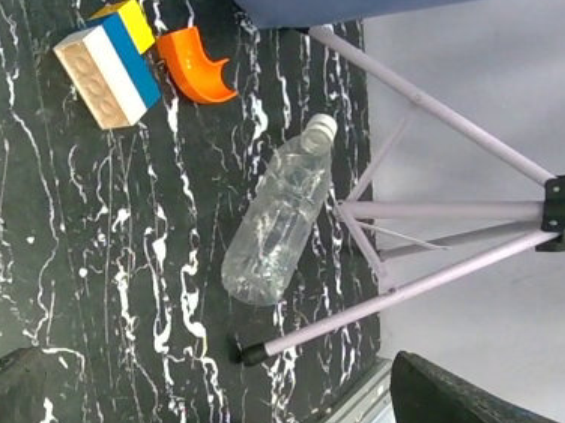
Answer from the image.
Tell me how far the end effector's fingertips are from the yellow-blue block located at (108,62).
Around 29.8cm
